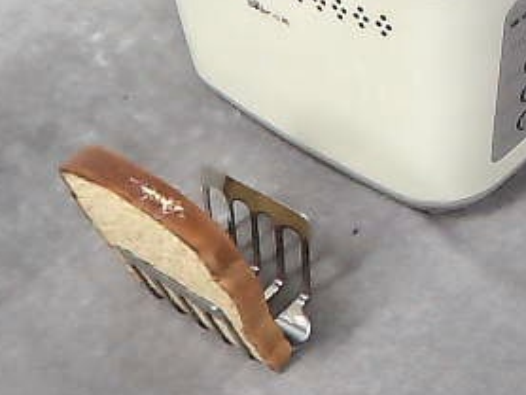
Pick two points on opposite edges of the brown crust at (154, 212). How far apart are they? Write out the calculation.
Real span ≈ 13.4 cm
Edges: (85, 147), (281, 330)
Span in pixels = √((281 − 85)² + (330 − 147)²) = 268 px
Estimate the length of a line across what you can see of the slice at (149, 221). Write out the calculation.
Real span ≈ 12.0 cm
Edges: (71, 161), (271, 316)
Span in pixels = √((271 − 71)² + (316 − 161)²) = 253 px
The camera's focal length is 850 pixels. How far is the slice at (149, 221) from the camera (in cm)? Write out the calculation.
Distance = focal length × real span ÷ span in pixels = 850 × 12.0 ÷ 253 = 40.3 cm
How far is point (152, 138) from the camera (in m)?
0.595
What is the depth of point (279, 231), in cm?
47.4
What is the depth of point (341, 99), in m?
0.473
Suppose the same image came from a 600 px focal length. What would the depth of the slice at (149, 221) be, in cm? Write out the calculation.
Distance = focal length × real span ÷ span in pixels = 600 × 12.0 ÷ 253 = 28.5 cm
